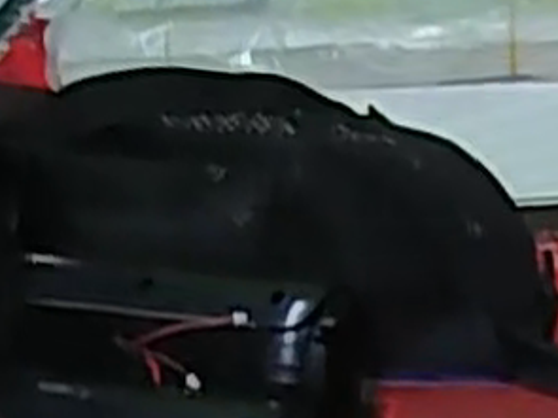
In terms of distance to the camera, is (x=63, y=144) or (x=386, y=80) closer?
(x=63, y=144)

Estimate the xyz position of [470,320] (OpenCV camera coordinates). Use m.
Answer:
(0.074, 0.043, 0.545)

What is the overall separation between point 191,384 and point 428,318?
0.113 metres

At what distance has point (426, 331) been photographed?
55.0cm

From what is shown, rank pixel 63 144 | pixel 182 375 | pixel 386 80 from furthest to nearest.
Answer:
1. pixel 386 80
2. pixel 63 144
3. pixel 182 375

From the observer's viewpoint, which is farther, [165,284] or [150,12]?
[150,12]

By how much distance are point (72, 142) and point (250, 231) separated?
0.095m

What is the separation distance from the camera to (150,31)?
2.473 ft

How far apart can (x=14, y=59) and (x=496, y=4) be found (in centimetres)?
28.6

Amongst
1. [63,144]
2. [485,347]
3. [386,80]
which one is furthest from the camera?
[386,80]

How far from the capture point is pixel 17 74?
0.823 metres

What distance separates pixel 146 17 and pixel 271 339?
1.018ft

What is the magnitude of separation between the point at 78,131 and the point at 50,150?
16 millimetres

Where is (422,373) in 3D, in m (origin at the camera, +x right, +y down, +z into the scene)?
(0.056, 0.064, 0.547)

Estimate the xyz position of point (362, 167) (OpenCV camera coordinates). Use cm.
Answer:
(3.4, -1.7, 57.7)

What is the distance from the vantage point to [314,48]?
2.391 feet

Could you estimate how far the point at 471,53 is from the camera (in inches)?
27.90

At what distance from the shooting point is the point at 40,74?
812mm

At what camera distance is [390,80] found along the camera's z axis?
0.716m

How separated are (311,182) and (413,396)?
0.095 meters

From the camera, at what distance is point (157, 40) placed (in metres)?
0.751

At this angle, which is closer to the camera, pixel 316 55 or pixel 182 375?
pixel 182 375

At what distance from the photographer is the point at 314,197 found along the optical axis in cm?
56.3
